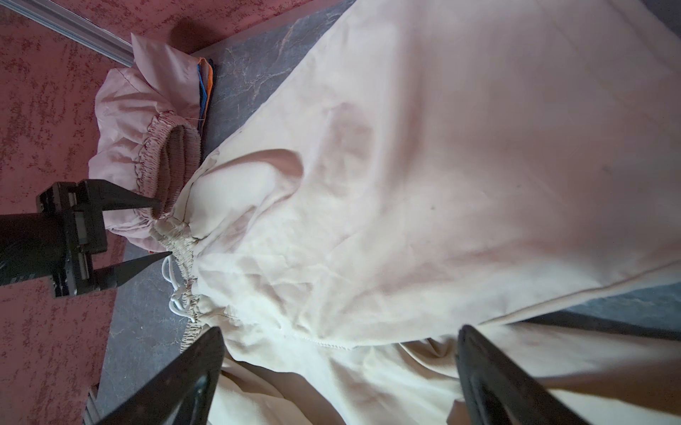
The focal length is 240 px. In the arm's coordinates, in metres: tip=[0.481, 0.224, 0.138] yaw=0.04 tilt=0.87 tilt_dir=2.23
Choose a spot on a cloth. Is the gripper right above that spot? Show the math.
Cloth: pixel (393, 189)
Going straight down, the gripper lands at: (403, 307)
Offset right in the picture ≈ -0.009 m
Offset up in the picture ≈ 0.082 m
Picture right, in the arm's axes = (cos(yaw), sin(yaw)) = (cos(0.04), sin(0.04)) = (0.999, 0.040)
Picture up, in the arm's axes = (-sin(yaw), cos(yaw)) = (-0.040, 0.999)
Move = offset right * picture right + offset up * picture up = -0.009 * (0.999, 0.040) + 0.082 * (-0.040, 0.999) = (-0.012, 0.082) m
Goal = tip + move = (0.481, 0.224) + (-0.012, 0.082) = (0.469, 0.306) m
Length of the move = sqrt((-0.012)^2 + 0.082^2) = 0.083 m
Lined up (within 0.02 m)? 0.083 >= 0.02, so no
